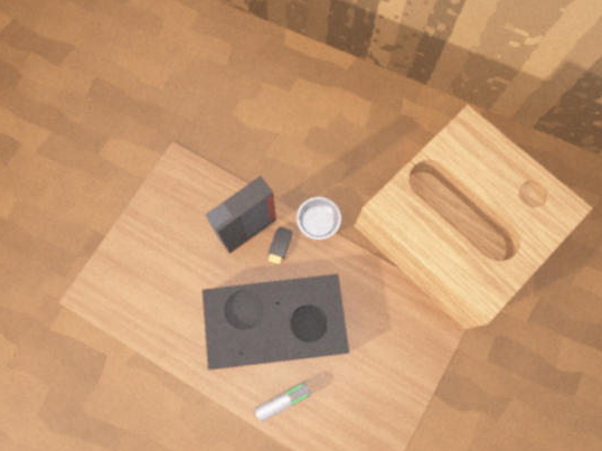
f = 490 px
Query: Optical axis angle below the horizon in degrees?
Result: 74
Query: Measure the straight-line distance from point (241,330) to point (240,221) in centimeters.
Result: 13
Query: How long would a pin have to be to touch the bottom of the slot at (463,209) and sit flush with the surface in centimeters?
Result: 4
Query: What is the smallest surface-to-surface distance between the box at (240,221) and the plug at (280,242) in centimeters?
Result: 1
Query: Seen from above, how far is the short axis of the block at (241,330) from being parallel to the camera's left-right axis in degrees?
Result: 79
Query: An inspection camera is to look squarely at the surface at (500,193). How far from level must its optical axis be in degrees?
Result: 90
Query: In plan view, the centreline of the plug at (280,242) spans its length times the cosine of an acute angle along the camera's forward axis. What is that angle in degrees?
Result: 15
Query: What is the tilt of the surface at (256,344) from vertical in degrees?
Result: 90
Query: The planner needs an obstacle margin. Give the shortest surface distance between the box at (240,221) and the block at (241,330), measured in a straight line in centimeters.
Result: 5
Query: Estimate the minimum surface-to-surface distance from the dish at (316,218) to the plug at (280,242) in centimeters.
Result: 1
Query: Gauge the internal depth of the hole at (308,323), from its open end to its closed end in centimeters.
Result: 2
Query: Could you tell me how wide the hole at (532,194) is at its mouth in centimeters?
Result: 3
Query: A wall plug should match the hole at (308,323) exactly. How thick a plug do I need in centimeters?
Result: 4
